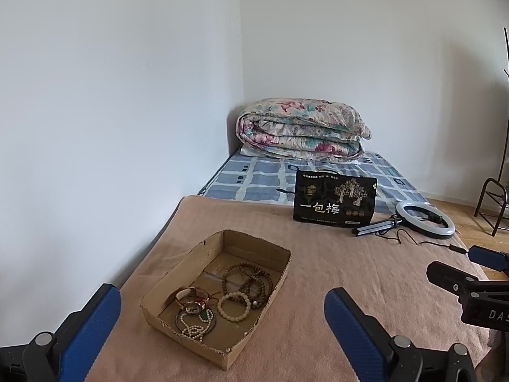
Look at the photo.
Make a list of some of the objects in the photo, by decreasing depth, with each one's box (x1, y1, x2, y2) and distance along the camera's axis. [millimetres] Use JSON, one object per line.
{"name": "folded floral quilt", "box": [236, 99, 371, 162], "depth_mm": 1208}
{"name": "black snack bag", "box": [293, 171, 377, 227], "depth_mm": 628}
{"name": "brown cardboard box", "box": [141, 230, 291, 370], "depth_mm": 513}
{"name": "beaded bracelet", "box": [222, 262, 274, 310], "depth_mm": 435}
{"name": "beaded bracelet", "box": [175, 309, 216, 342], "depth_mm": 370}

